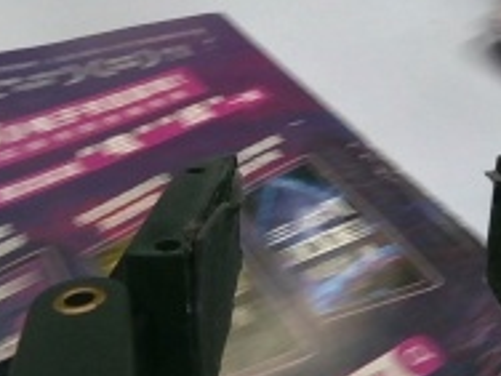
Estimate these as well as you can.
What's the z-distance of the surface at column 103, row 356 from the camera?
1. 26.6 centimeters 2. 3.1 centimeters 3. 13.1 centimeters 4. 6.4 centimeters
4
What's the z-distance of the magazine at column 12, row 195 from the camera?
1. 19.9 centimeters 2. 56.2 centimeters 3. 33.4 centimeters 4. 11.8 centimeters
1
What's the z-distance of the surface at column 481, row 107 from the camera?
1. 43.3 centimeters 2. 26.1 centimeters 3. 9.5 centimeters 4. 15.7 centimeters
2
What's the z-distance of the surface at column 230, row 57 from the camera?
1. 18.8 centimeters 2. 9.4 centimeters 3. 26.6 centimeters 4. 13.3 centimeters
3
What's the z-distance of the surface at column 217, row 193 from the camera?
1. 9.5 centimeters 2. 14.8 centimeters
1
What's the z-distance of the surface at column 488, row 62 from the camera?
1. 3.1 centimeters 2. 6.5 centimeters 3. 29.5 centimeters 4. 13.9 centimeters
3
